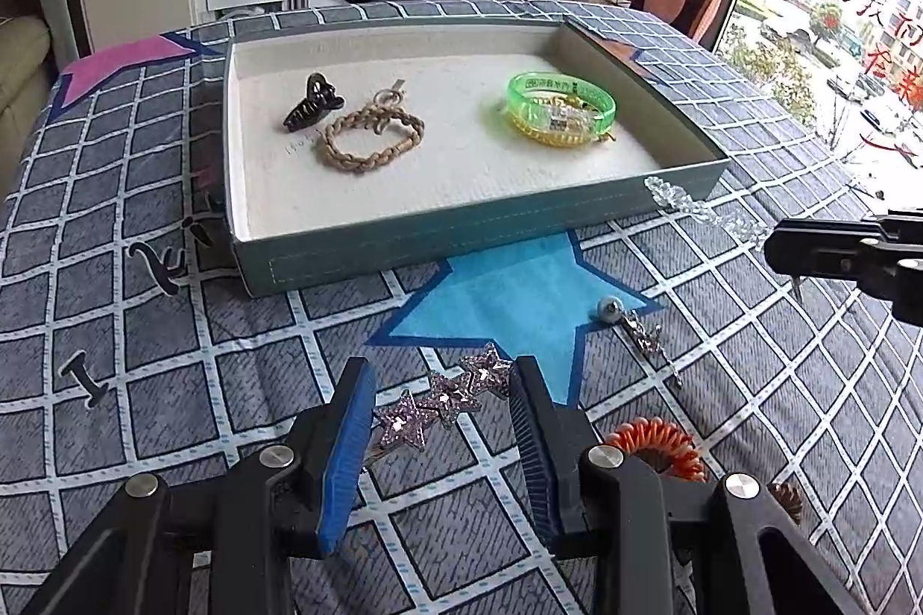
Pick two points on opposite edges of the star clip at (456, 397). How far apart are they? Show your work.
Physical span ≈ 2.1 cm
Edges: (422, 396), (477, 399)
Span in the image = √((477 - 422)² + (399 - 396)²) = 55 px
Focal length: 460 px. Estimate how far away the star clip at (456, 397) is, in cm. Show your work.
Distance = focal length × physical span / span in the image = 460 × 2.1 / 55 = 17.6 cm
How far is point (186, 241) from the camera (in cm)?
20.0
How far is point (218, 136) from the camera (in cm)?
25.7
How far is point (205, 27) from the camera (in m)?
0.363
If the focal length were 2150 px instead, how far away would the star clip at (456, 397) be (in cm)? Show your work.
Distance = focal length × physical span / span in the image = 2150 × 2.1 / 55 = 82.1 cm
